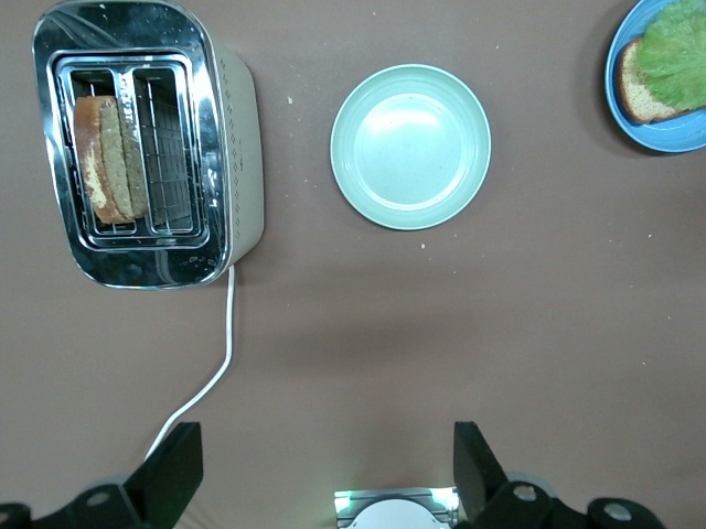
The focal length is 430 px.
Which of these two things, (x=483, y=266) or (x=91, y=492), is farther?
(x=483, y=266)

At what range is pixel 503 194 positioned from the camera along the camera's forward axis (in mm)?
564

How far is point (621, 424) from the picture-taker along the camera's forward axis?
2.131 feet

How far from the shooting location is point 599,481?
67.4 cm

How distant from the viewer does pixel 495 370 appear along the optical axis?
624 mm

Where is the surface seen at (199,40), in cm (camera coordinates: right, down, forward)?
(-13.0, -19.0, 35.1)

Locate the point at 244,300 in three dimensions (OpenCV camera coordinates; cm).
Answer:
(-15.5, 4.3, 59.2)

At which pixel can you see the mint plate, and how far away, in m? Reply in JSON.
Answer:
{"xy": [410, 147], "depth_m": 0.541}

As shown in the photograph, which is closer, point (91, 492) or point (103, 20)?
point (91, 492)

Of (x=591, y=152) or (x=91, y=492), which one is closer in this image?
(x=91, y=492)

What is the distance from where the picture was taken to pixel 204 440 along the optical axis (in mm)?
645

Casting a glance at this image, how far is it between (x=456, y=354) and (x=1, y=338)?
64.7 cm

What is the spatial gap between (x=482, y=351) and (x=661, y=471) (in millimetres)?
365

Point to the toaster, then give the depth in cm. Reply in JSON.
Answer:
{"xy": [145, 144], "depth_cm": 38.0}

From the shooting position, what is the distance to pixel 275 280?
23.06 inches

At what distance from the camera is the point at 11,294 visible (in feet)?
1.92

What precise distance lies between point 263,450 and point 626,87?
70.1 cm

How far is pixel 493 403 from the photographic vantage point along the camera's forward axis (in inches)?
25.09

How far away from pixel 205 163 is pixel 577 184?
1.526ft
